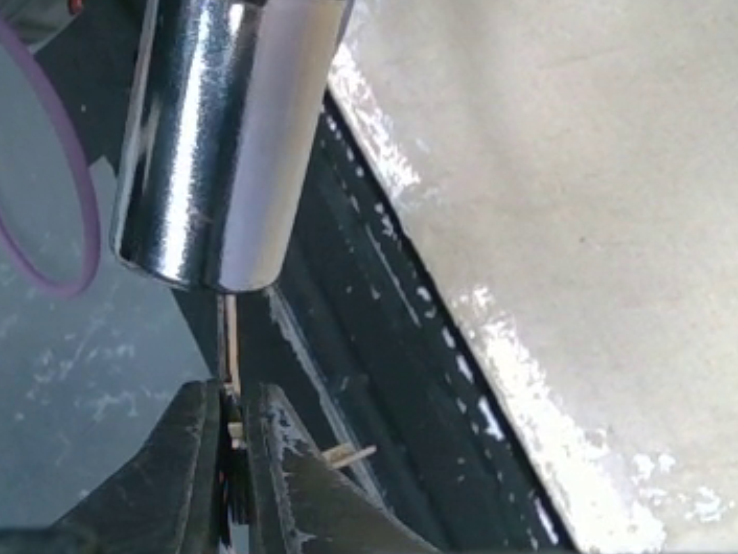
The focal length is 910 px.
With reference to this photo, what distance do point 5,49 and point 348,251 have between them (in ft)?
0.694

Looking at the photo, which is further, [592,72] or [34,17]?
[34,17]

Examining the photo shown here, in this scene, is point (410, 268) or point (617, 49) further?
point (410, 268)

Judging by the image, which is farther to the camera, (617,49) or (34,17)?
(34,17)

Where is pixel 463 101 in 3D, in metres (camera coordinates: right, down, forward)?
(0.037, -0.072, 0.376)

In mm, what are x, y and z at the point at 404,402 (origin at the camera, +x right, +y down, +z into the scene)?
(14, 53, 395)

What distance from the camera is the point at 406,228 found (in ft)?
1.279

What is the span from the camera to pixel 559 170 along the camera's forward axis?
36.6 cm

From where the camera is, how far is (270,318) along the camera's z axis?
1.343ft

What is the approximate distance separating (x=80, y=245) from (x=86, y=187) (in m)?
0.030

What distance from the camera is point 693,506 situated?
36.3 centimetres

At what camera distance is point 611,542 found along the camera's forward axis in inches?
14.79

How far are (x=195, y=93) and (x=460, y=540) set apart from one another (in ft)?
1.054

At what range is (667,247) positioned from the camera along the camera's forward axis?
1.168 ft

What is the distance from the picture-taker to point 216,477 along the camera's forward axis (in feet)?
0.316

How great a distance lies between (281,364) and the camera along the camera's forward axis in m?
0.410

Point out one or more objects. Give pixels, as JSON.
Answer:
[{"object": "key", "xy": [228, 339]}]

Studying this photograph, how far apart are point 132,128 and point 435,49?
0.925 feet
